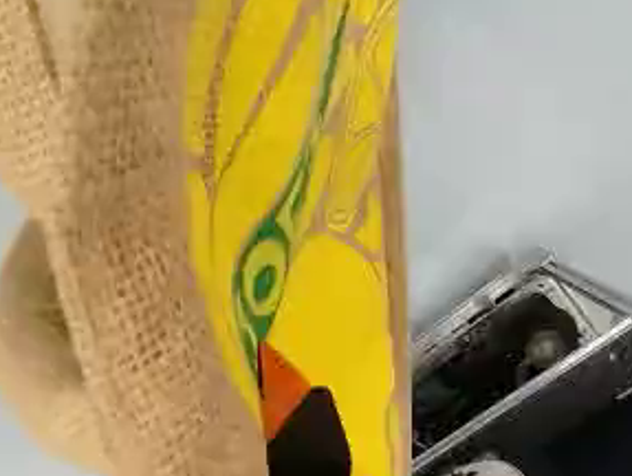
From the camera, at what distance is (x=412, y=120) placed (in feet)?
2.691

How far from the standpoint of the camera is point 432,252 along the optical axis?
86.4 centimetres

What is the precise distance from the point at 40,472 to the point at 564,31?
1.149m

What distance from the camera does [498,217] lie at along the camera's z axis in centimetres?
85.4

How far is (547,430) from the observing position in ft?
1.833

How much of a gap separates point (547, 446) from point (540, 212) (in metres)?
0.405

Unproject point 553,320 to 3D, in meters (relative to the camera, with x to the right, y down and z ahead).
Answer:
(0.323, 0.116, 0.751)

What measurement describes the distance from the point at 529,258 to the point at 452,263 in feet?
0.387

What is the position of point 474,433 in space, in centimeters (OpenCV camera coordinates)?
(16.9, 21.0, 56.8)

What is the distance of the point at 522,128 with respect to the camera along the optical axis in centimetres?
83.0

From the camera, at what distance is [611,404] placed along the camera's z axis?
1.807 ft

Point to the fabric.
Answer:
[164,329]

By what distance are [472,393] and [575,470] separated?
247 mm

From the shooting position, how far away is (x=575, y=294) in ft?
2.533

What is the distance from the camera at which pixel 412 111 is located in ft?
2.683
